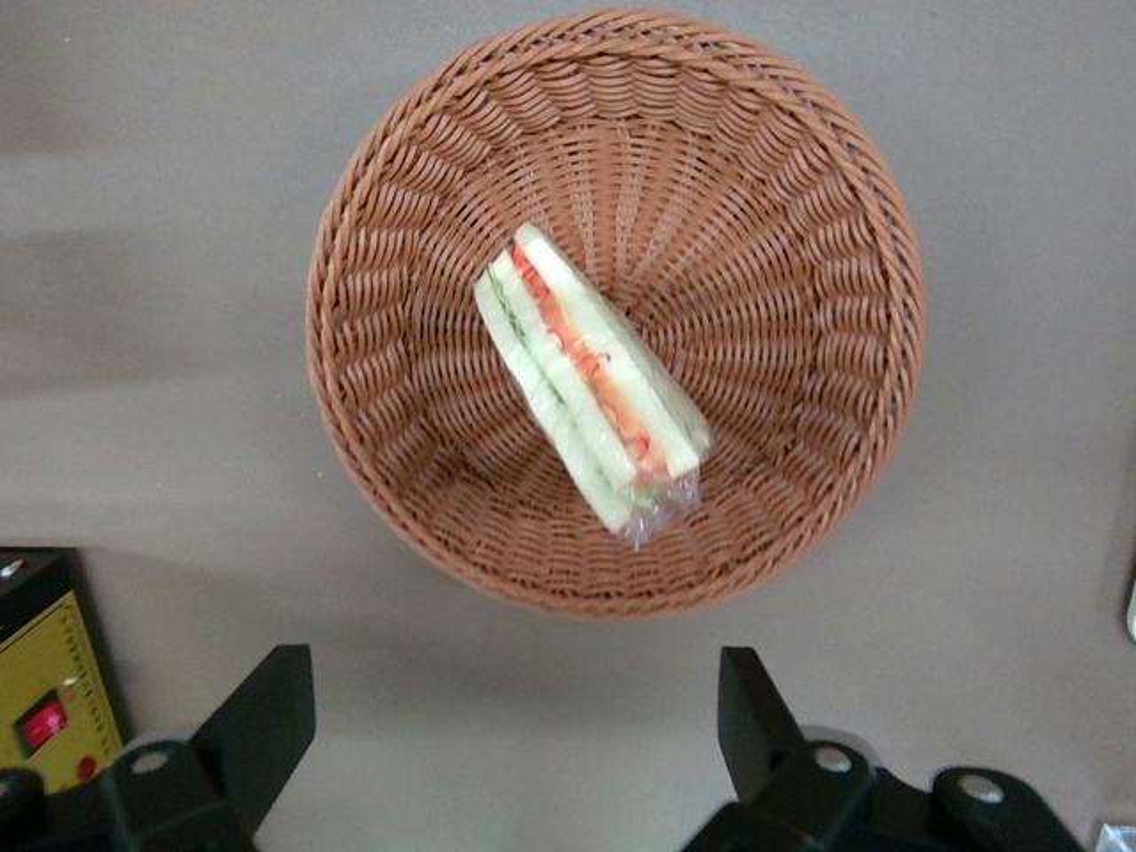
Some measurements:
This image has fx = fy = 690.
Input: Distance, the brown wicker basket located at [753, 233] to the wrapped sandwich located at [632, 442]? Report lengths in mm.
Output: The estimated distance from the wrapped sandwich located at [632, 442] to the brown wicker basket located at [753, 233] is 141 mm.
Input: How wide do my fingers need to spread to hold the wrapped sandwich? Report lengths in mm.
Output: The physical width of the wrapped sandwich comes out to 56 mm.
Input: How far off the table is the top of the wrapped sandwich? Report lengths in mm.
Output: Measured up from the table, the highest point of the wrapped sandwich is at 131 mm.
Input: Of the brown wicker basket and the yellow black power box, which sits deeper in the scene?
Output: For the brown wicker basket versus the yellow black power box, the deeper object is the yellow black power box.
